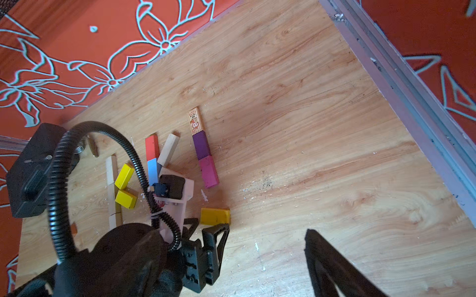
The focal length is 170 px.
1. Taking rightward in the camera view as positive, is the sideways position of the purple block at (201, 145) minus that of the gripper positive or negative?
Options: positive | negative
negative
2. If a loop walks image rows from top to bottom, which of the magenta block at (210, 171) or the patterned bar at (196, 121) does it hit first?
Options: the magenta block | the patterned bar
the patterned bar
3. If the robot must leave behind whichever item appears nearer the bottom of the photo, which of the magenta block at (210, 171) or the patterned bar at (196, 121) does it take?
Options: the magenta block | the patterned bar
the patterned bar
